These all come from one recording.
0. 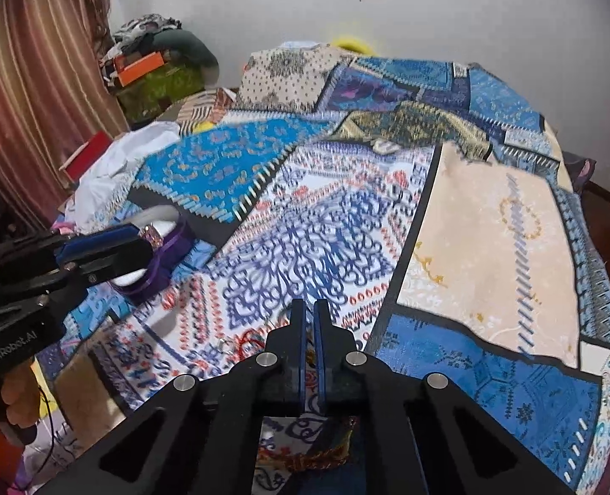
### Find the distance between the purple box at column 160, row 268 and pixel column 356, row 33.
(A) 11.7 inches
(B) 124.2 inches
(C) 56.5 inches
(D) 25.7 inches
C

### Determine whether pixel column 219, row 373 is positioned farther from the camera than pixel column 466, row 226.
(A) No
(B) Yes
A

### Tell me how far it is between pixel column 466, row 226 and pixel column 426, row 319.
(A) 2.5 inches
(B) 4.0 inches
B

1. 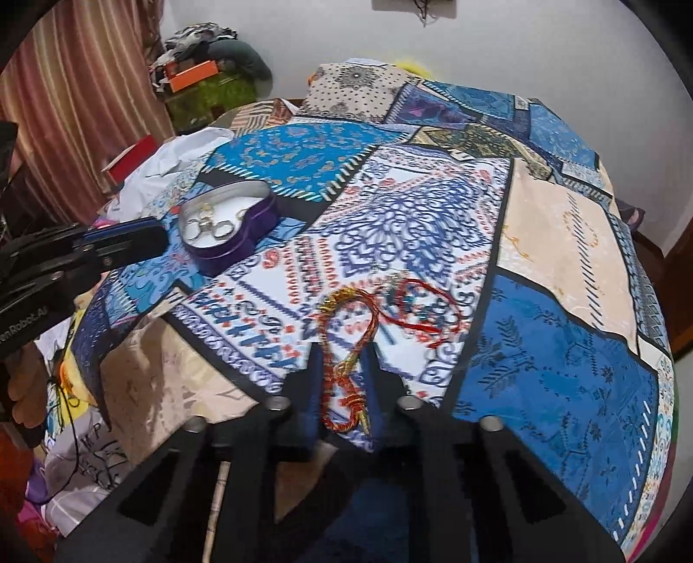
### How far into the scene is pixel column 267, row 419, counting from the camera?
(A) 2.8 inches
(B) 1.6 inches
A

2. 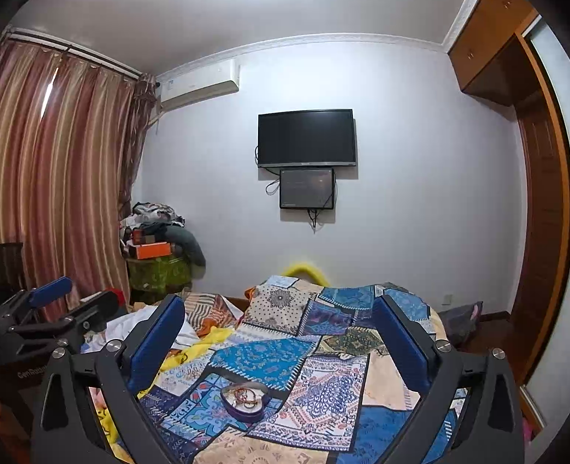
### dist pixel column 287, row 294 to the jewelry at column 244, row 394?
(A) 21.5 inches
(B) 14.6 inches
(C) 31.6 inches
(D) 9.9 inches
A

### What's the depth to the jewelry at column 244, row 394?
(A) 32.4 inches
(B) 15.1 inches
B

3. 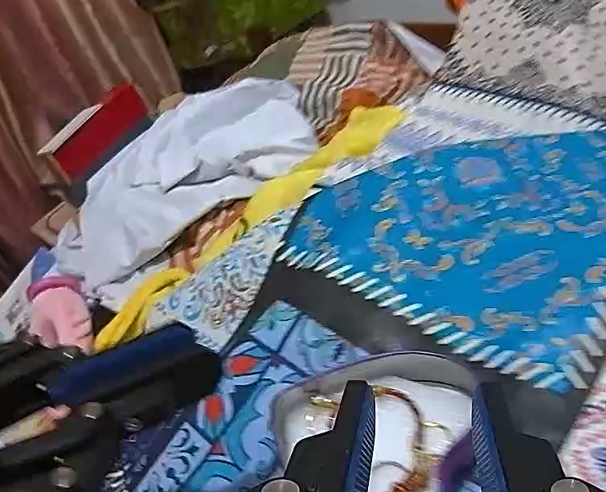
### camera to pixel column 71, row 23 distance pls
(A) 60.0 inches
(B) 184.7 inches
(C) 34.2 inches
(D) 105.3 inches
A

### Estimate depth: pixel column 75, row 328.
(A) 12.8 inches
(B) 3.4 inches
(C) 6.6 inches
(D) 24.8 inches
D

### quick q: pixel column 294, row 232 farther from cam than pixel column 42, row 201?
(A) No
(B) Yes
A

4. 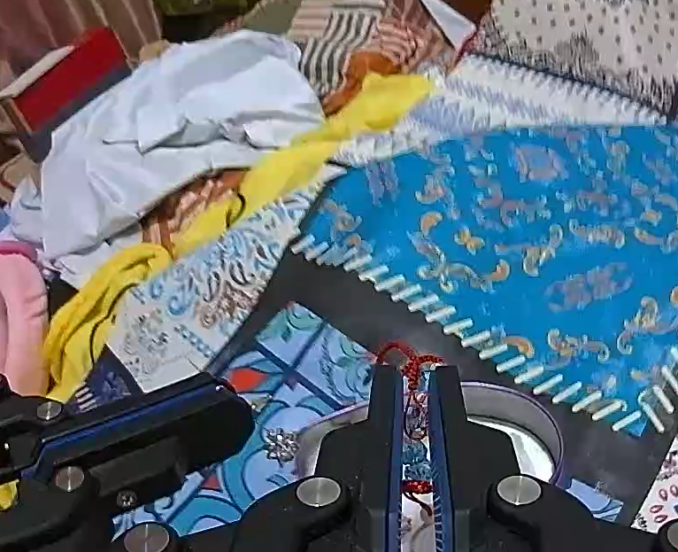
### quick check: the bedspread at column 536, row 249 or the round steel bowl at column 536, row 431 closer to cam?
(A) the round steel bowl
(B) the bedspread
A

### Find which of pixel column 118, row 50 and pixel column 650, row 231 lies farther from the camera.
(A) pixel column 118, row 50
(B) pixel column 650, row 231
A

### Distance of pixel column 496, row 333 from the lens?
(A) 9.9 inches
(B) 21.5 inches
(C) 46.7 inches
A

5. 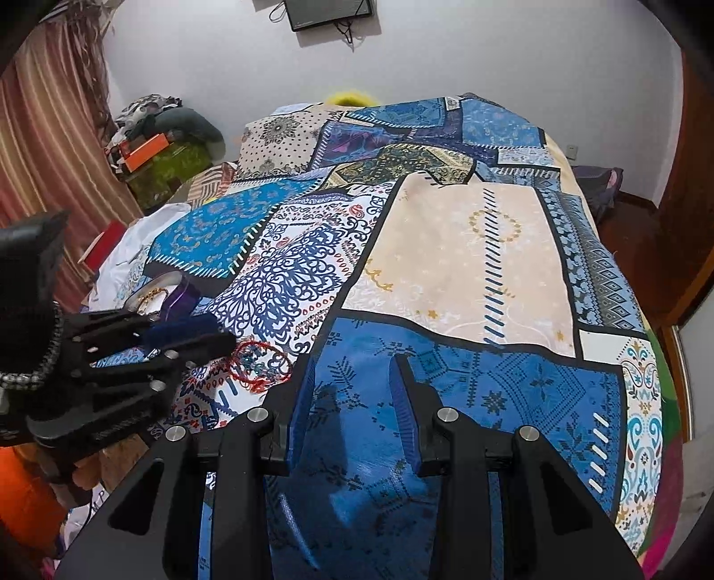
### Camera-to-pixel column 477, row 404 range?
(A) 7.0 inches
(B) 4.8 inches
B

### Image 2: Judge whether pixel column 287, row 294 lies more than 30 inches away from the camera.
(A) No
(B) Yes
B

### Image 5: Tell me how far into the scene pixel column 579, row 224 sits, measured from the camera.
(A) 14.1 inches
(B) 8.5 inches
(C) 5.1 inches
B

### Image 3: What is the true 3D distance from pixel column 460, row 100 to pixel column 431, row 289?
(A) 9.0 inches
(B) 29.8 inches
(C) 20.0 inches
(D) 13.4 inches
D

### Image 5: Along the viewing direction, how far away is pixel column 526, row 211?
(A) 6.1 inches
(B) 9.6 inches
B

